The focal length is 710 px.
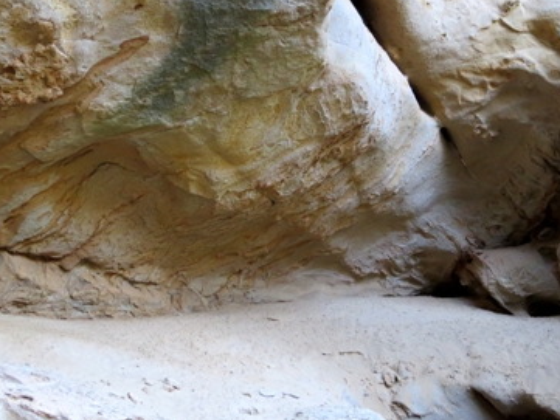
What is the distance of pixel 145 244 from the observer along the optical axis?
366 cm

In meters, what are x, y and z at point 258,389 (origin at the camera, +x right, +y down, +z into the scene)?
(-0.09, 0.79, 3.19)

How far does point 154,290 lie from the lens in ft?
12.7

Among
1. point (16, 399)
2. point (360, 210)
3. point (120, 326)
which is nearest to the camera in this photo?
point (16, 399)

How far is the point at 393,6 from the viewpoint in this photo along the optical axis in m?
3.84

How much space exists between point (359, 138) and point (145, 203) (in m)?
1.13

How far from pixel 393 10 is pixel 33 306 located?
94.6 inches

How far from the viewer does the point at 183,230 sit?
3.68 metres

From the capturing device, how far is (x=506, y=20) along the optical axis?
164 inches

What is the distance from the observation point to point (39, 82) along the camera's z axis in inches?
102

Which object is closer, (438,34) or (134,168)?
(134,168)

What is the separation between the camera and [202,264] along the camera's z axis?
4001 mm

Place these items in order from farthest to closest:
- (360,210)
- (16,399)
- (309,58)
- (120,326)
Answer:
(360,210)
(120,326)
(309,58)
(16,399)

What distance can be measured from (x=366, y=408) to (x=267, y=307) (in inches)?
36.3

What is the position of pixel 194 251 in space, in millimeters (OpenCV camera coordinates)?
(-456, 221, 3881)

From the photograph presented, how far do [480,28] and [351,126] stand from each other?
1243 millimetres

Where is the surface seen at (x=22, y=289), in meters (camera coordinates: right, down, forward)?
(-1.18, 0.36, 3.36)

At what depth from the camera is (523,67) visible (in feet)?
13.9

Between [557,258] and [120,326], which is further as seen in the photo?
[557,258]

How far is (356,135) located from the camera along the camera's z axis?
3.62 m

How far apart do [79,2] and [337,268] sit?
256 centimetres

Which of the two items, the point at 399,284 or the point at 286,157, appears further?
the point at 399,284

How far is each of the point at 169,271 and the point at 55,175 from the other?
3.15 ft
